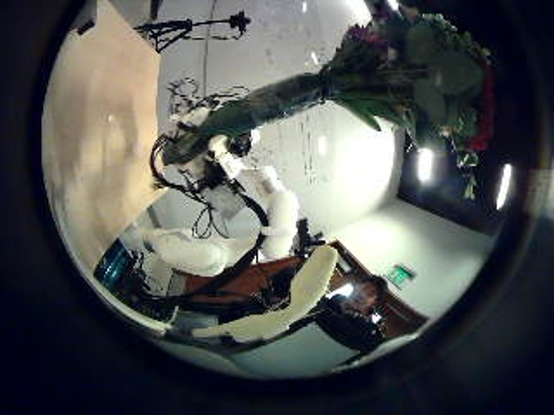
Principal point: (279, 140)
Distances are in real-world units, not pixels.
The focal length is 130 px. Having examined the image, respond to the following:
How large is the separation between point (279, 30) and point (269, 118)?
54.57 inches

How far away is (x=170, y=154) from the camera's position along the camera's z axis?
0.171 metres

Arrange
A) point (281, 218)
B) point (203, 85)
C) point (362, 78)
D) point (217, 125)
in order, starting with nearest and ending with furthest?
point (362, 78)
point (217, 125)
point (281, 218)
point (203, 85)

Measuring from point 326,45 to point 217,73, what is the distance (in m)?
1.116

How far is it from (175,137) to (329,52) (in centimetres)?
150.1

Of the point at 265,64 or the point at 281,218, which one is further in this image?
the point at 265,64

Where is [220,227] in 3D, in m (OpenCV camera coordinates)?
(-0.572, 0.855, 1.065)

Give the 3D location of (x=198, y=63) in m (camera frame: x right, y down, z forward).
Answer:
(-0.708, -0.677, 0.923)

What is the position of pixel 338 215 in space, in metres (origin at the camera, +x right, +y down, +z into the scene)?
(0.672, 0.852, 1.277)

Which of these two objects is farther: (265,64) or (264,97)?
(265,64)

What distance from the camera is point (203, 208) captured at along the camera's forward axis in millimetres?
1029

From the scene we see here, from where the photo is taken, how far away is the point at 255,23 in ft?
3.243

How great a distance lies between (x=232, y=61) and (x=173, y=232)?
1.198 metres

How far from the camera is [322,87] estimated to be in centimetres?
12.0

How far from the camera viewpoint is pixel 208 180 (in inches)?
6.41

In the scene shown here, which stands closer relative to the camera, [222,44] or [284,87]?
[284,87]

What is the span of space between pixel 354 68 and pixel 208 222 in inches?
58.86

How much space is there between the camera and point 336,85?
0.116m

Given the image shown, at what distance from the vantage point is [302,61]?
110.0 cm

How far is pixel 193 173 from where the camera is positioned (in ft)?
0.619

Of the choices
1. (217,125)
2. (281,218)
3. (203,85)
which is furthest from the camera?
(203,85)

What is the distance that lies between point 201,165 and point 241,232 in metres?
1.332

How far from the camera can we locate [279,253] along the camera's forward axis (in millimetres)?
272
